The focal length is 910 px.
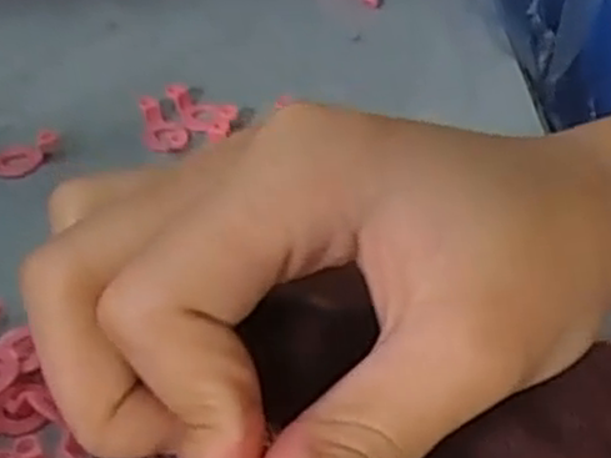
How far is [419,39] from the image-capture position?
15.83 inches

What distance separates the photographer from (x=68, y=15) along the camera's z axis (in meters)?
0.44

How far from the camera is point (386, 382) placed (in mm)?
147

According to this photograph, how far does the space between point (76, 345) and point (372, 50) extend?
282mm

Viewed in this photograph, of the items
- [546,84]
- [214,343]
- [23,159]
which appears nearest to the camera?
[214,343]

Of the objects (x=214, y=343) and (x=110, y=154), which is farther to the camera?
(x=110, y=154)

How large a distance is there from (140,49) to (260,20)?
0.06m

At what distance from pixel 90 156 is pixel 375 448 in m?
0.24

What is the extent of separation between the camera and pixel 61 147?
355 millimetres

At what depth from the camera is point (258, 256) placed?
0.14 meters

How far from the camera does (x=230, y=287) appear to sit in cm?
14.0

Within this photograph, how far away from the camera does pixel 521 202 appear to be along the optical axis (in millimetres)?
158

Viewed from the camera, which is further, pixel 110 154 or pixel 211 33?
pixel 211 33

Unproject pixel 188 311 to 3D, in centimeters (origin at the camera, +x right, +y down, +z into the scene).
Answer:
(-1.8, 1.2, 13.7)

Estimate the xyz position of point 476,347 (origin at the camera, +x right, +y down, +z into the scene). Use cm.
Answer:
(2.8, 1.9, 14.7)

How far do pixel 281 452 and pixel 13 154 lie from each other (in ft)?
0.81

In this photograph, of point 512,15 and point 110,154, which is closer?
point 110,154

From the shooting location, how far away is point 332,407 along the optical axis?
5.72 inches

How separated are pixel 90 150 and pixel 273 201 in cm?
23.1

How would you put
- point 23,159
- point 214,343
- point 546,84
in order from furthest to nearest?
1. point 546,84
2. point 23,159
3. point 214,343

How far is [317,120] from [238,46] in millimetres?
285

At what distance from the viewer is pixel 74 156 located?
1.176 ft

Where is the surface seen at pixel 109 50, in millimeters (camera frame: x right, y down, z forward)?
(-90, -82, 423)
